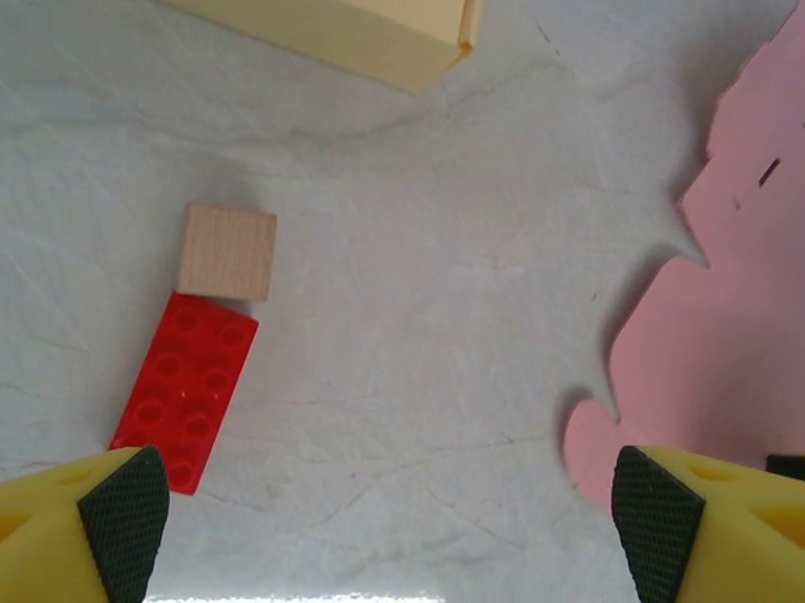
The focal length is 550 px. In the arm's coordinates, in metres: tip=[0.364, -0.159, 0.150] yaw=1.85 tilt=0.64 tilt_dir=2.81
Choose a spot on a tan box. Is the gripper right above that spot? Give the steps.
Tan box: at (378, 2)
Where the gripper would land: (254, 378)
Error right in the image ≈ 0.034 m
Error up in the image ≈ 0.132 m
Image right, in the arm's axes = (cos(yaw), sin(yaw)) = (cos(1.85), sin(1.85)) = (-0.276, 0.961)
Image up, in the arm's axes = (-sin(yaw), cos(yaw)) = (-0.961, -0.276)
Move = error right * image right + error up * image up = 0.034 * (-0.276, 0.961) + 0.132 * (-0.961, -0.276) = (-0.136, -0.004) m
New position = tip + move = (0.364, -0.159) + (-0.136, -0.004) = (0.228, -0.163) m
Length of the move = sqrt((-0.136)^2 + (-0.004)^2) = 0.136 m
Lined up (within 0.02 m)? 0.136 >= 0.02, so no
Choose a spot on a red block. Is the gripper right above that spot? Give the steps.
Red block: at (200, 349)
Where the gripper would land: (254, 378)
Error right in the image ≈ -0.021 m
Error up in the image ≈ 0.013 m
Image right, in the arm's axes = (cos(yaw), sin(yaw)) = (cos(1.85), sin(1.85)) = (-0.276, 0.961)
Image up, in the arm's axes = (-sin(yaw), cos(yaw)) = (-0.961, -0.276)
Move = error right * image right + error up * image up = -0.021 * (-0.276, 0.961) + 0.013 * (-0.961, -0.276) = (-0.007, -0.024) m
New position = tip + move = (0.364, -0.159) + (-0.007, -0.024) = (0.357, -0.183) m
Length of the move = sqrt((-0.007)^2 + (-0.024)^2) = 0.025 m
Lined up (within 0.02 m)? 0.025 >= 0.02, so no
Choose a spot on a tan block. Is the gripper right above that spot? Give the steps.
Tan block: at (228, 241)
Where the gripper would land: (254, 378)
Error right in the image ≈ -0.014 m
Error up in the image ≈ 0.050 m
Image right, in the arm's axes = (cos(yaw), sin(yaw)) = (cos(1.85), sin(1.85)) = (-0.276, 0.961)
Image up, in the arm's axes = (-sin(yaw), cos(yaw)) = (-0.961, -0.276)
Move = error right * image right + error up * image up = -0.014 * (-0.276, 0.961) + 0.050 * (-0.961, -0.276) = (-0.044, -0.027) m
New position = tip + move = (0.364, -0.159) + (-0.044, -0.027) = (0.320, -0.186) m
Length of the move = sqrt((-0.044)^2 + (-0.027)^2) = 0.052 m
Lined up (within 0.02 m)? 0.052 >= 0.02, so no
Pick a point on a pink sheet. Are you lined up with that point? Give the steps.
Pink sheet: at (727, 350)
Where the gripper would land: (254, 378)
Error right in the image ≈ 0.258 m
Error up in the image ≈ -0.001 m
Image right, in the arm's axes = (cos(yaw), sin(yaw)) = (cos(1.85), sin(1.85)) = (-0.276, 0.961)
Image up, in the arm's axes = (-sin(yaw), cos(yaw)) = (-0.961, -0.276)
Move = error right * image right + error up * image up = 0.258 * (-0.276, 0.961) + (-0.001) * (-0.961, -0.276) = (-0.070, 0.248) m
New position = tip + move = (0.364, -0.159) + (-0.070, 0.248) = (0.294, 0.089) m
Length of the move = sqrt((-0.070)^2 + 0.248^2) = 0.258 m
Lined up (within 0.02 m)? 0.258 >= 0.02, so no
